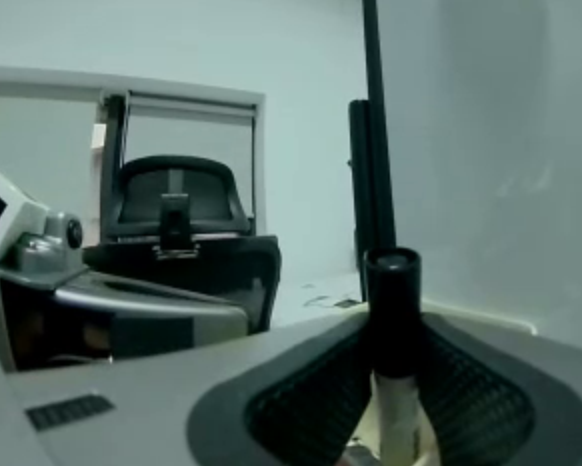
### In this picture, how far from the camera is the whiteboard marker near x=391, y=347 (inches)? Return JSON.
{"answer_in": 3.9}

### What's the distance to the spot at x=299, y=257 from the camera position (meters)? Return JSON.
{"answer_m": 1.829}

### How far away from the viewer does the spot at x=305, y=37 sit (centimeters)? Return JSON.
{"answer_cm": 175.9}

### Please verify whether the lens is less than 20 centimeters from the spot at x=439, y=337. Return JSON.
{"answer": true}

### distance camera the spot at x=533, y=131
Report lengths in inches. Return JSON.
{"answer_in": 4.2}

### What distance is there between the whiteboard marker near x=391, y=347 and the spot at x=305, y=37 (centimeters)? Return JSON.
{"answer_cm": 211.6}

